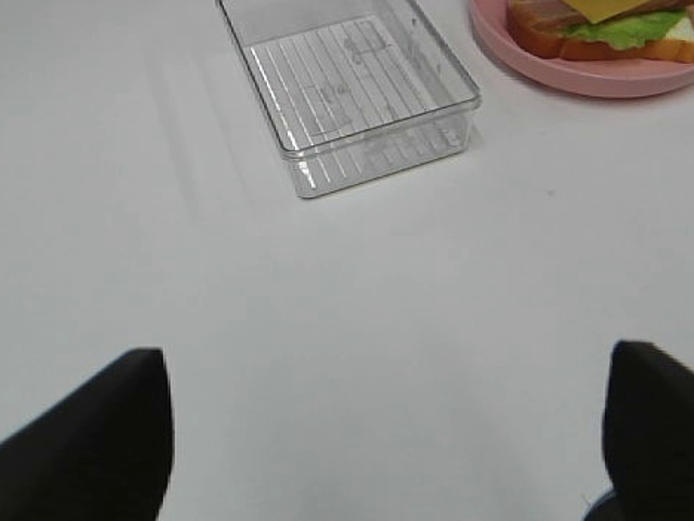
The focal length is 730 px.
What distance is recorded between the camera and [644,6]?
517 millimetres

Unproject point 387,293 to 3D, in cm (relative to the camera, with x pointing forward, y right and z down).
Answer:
(42.9, 2.4, 1.9)

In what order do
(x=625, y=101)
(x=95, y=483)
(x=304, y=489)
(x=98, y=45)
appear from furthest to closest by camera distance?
(x=98, y=45) > (x=625, y=101) > (x=304, y=489) > (x=95, y=483)

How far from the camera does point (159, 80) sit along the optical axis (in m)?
0.556

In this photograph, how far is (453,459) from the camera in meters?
0.368

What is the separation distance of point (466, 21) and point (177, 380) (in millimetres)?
362

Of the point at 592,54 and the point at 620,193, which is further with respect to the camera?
the point at 592,54

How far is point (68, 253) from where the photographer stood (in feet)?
1.516

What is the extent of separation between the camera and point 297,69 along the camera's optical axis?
0.555 meters

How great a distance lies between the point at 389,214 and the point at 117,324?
173 mm

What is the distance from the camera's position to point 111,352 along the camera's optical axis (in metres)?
0.419

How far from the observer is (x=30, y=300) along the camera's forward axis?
443 millimetres

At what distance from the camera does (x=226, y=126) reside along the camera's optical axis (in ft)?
1.712

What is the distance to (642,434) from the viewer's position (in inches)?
4.18

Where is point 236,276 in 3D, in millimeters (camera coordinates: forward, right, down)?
(443, -66, 9)

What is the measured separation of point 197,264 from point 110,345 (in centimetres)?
6.7

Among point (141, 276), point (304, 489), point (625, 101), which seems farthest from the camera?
point (625, 101)

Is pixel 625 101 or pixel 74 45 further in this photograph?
pixel 74 45

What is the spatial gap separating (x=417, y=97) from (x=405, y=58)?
4.4cm

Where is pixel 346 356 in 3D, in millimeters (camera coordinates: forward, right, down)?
(405, 0, 52)

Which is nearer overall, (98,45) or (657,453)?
(657,453)

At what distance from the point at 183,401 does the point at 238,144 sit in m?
0.191

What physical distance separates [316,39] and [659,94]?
10.39 inches
